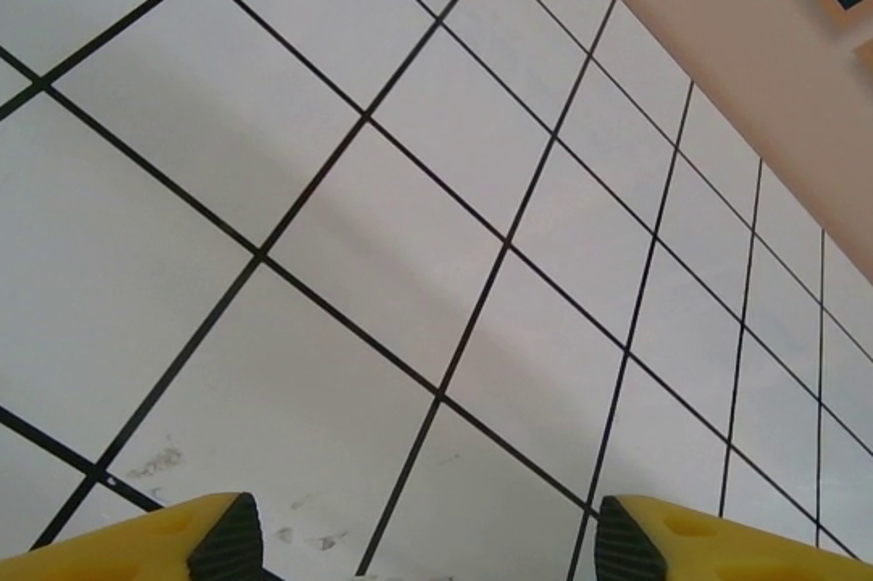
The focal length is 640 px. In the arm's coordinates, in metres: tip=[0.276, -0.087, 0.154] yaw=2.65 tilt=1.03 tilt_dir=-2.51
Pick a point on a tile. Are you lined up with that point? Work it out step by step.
Tile: at (376, 568)
Spot straight below the gripper: (158, 550)
Offset right in the picture ≈ 0.081 m
Offset up in the picture ≈ -0.004 m
Picture right, in the arm's axes = (cos(yaw), sin(yaw)) = (cos(2.65), sin(2.65)) = (-0.882, 0.472)
Picture up, in the arm's axes = (-sin(yaw), cos(yaw)) = (-0.472, -0.882)
Move = offset right × picture right + offset up × picture up = 0.081 × (-0.882, 0.472) + (-0.004) × (-0.472, -0.882) = (-0.070, 0.042) m
Target = tip + move = (0.276, -0.087) + (-0.070, 0.042) = (0.206, -0.045) m
Length of the move = √((-0.070)² + 0.042²) = 0.082 m
Lined up (within 0.02 m)? 0.082 ≥ 0.02, so no
